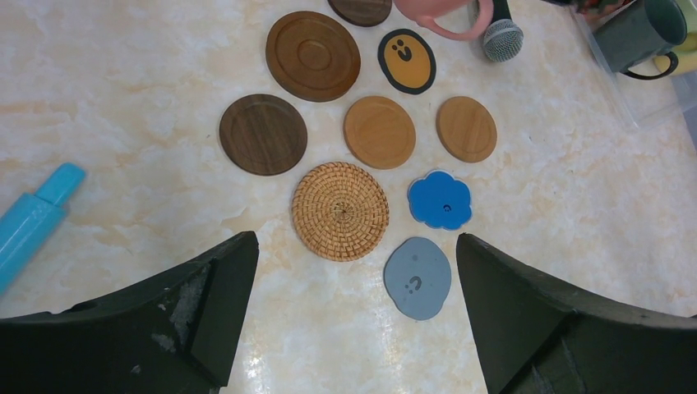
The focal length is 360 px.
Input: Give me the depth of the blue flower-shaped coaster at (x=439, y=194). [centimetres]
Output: 42.9 centimetres.
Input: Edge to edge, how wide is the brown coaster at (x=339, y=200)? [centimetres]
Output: It measures about 10.7 centimetres.
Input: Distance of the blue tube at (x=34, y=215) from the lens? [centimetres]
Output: Close to 27.3 centimetres.
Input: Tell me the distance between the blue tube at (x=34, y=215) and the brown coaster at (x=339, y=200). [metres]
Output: I get 0.258 metres.
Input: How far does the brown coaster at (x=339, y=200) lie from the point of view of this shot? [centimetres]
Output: 38.3 centimetres.
